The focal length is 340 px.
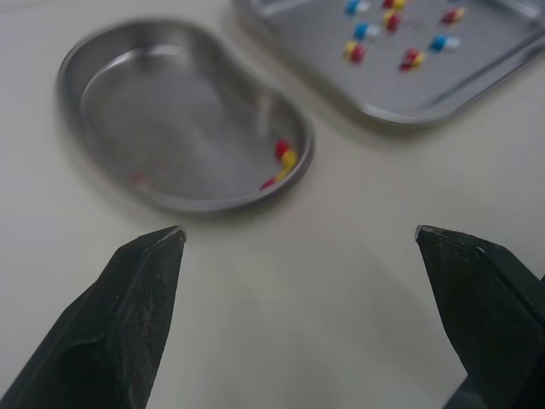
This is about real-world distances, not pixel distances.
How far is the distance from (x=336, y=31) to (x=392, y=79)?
0.070m

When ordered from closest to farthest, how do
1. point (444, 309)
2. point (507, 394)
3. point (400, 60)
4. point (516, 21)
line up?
point (507, 394), point (444, 309), point (400, 60), point (516, 21)

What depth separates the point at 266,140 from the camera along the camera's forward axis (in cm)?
20.1

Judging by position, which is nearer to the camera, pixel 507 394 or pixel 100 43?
pixel 507 394

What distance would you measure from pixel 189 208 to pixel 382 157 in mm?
121

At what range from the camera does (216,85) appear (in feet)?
0.732

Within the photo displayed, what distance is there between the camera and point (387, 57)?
26.8cm

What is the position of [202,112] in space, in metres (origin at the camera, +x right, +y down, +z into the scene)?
(-0.045, -0.059, 0.213)

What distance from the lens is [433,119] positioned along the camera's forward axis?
21.3 cm

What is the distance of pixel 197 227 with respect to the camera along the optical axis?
0.168 meters

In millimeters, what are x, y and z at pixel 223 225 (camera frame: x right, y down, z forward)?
(-25, 10, 171)

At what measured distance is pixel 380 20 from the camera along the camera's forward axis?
0.984 feet

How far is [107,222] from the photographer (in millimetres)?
164

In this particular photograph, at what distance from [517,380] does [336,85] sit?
0.190 metres

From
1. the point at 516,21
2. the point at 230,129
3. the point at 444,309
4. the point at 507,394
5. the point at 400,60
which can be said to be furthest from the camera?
the point at 516,21

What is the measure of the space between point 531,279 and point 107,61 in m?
0.260

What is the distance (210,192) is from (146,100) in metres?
0.084

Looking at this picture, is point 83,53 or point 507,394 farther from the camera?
point 83,53

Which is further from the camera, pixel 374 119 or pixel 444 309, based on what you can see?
pixel 374 119

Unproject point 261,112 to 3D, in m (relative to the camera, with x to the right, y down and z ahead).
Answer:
(-0.008, -0.058, 0.211)

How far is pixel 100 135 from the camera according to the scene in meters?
0.197

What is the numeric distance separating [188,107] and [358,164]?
113 mm

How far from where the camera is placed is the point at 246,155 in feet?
0.646
